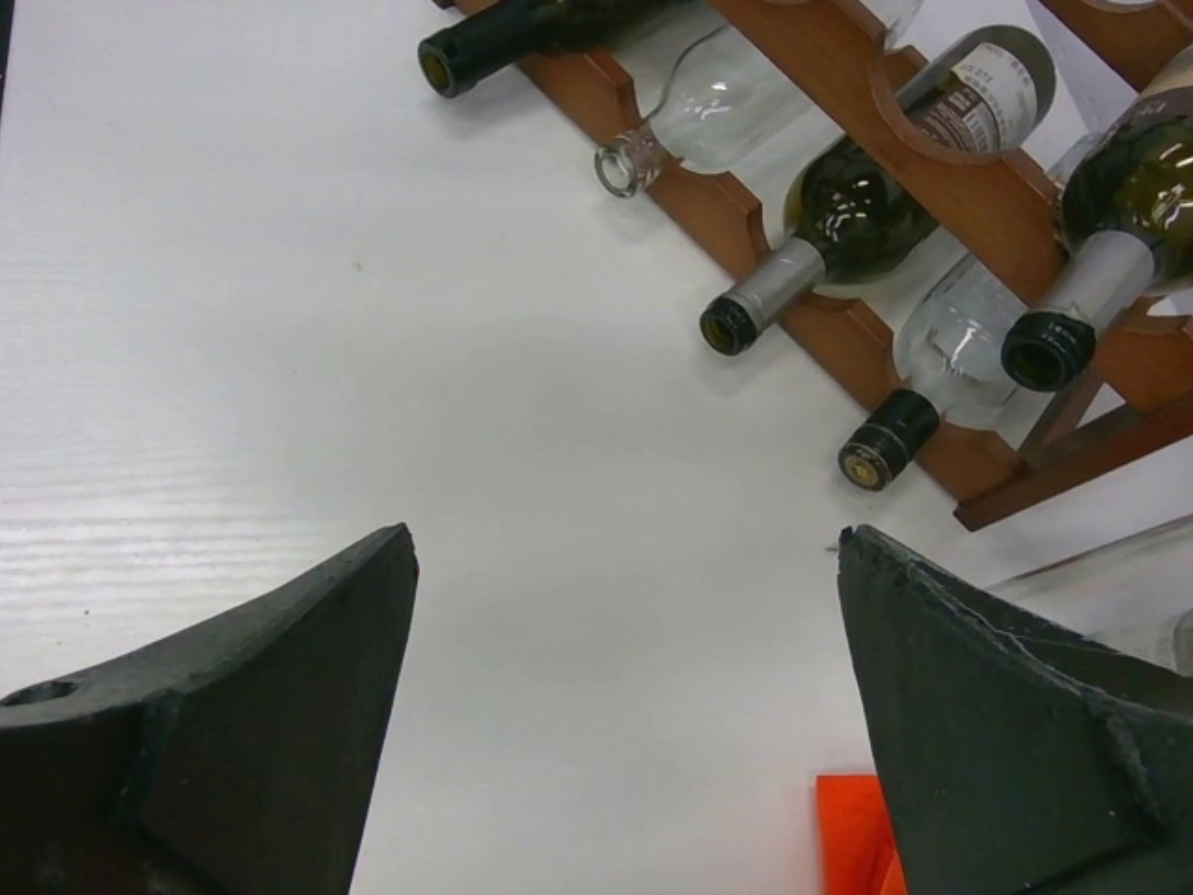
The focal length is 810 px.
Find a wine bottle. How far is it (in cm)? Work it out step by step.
Location: (727, 103)
Endpoints: (663, 89), (726, 168)
Span in the image = √((726 − 663)² + (168 − 89)²) = 101 px
Physical span ≈ 5.2 cm
Distance from the camera = focal length × physical span ÷ span in the image = 810 × 5.2 ÷ 101 = 41.7 cm
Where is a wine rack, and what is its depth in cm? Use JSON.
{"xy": [1188, 381], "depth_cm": 31.5}
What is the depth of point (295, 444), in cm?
33.1
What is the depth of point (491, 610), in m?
0.329
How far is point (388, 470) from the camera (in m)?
0.339
